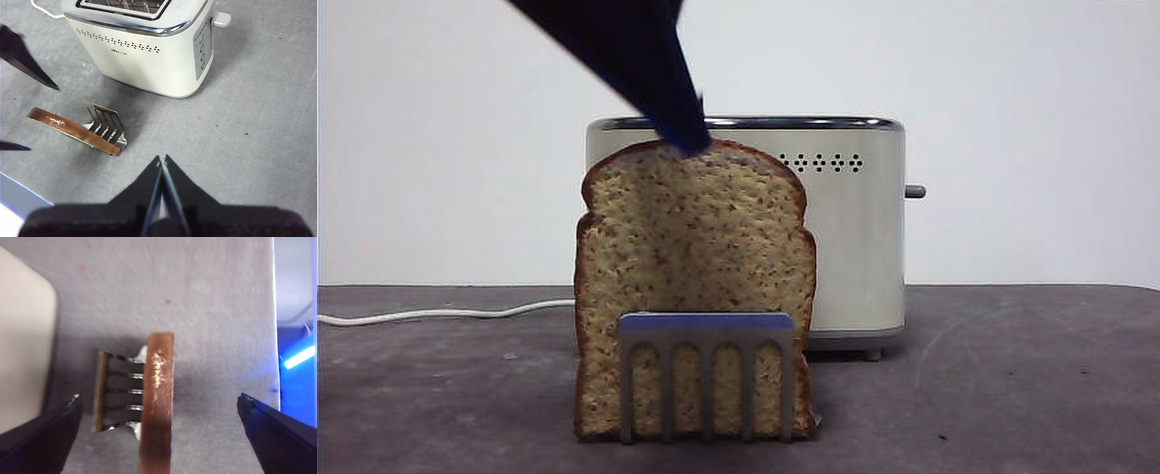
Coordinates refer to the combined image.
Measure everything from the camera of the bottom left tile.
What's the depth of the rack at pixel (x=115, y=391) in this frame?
Its depth is about 290 mm.
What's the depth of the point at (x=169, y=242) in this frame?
Its depth is about 311 mm.
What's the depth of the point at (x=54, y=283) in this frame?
Its depth is about 332 mm.
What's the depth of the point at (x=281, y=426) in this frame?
Its depth is about 83 mm.
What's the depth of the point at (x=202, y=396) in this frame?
Its depth is about 273 mm.
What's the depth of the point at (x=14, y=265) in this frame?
Its depth is about 238 mm.
